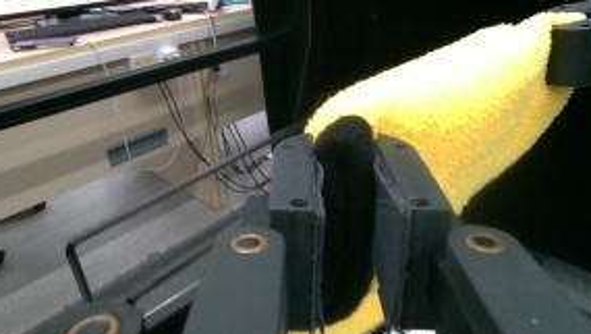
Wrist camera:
point (23, 332) farther than point (98, 332) by	1.22 meters
point (218, 59) depth (from camera)	1.16 meters
depth reading for point (208, 212)	1.76 meters
estimated depth of point (119, 179)	2.01 meters
point (467, 264) camera depth	0.06 meters
point (256, 63) distance from lens	1.67 meters
